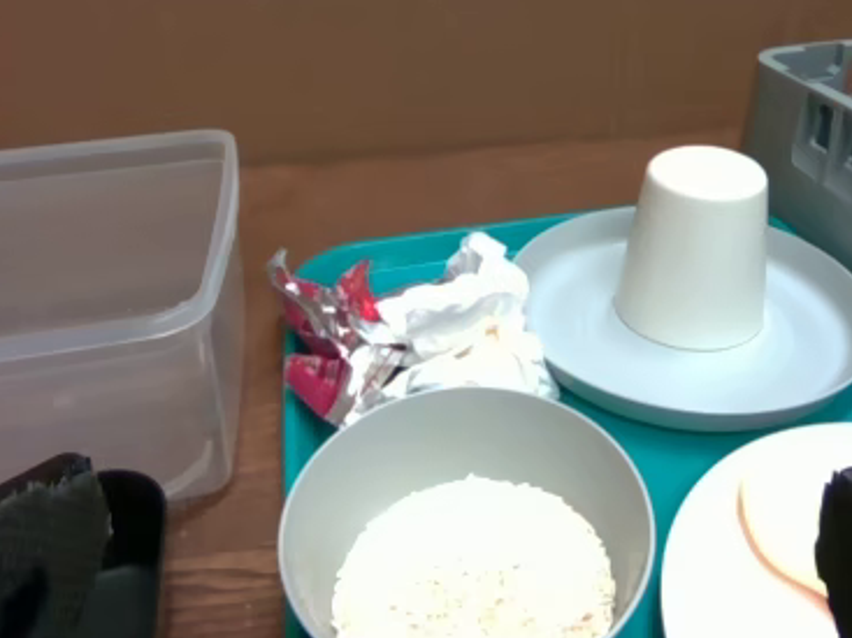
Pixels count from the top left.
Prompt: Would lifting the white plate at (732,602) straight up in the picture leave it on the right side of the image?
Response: yes

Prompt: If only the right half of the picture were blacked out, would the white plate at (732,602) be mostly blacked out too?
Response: yes

